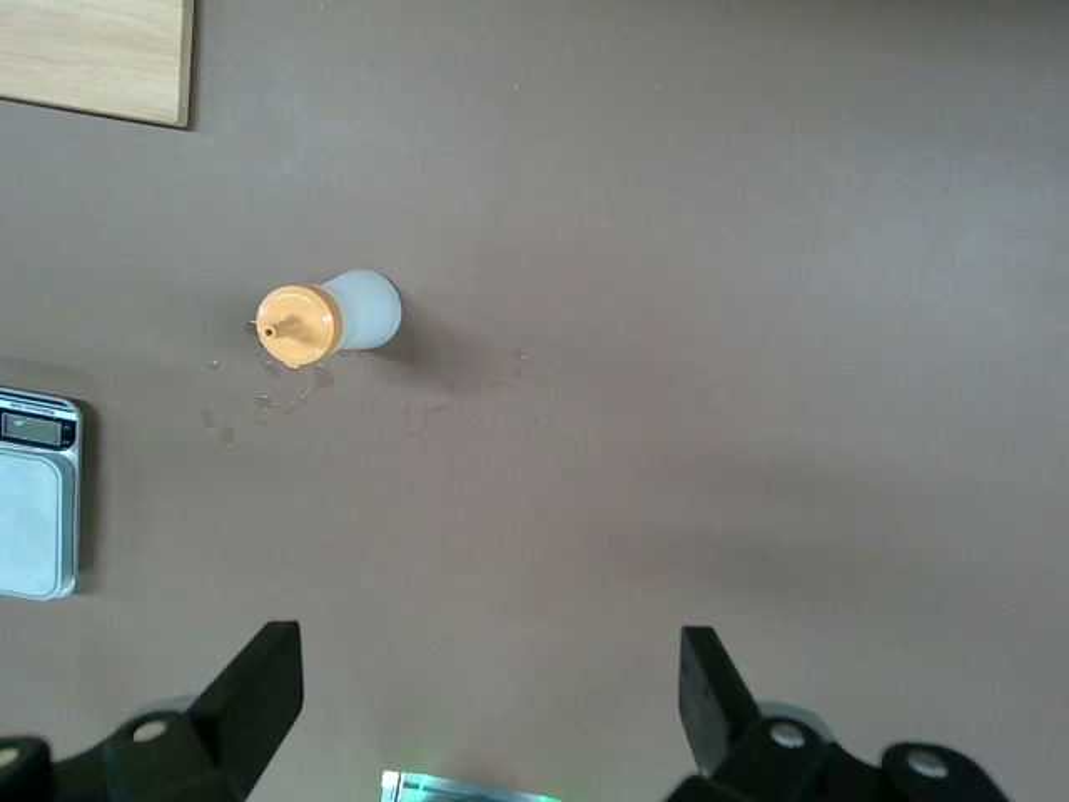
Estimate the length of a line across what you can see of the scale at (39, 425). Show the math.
True size: about 19.7 cm
Edges: (41, 395), (41, 598)
Size in pixels = 598 - 395 = 203 px
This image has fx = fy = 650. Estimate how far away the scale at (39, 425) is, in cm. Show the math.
Distance = focal length * true size / size in pixels = 650 * 19.7 / 203 = 63.1 cm
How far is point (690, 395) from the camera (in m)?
0.595
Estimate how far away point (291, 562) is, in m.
0.641
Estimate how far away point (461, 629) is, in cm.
65.1
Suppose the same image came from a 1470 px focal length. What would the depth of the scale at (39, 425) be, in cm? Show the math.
Distance = focal length * true size / size in pixels = 1470 * 19.7 / 203 = 142.7 cm
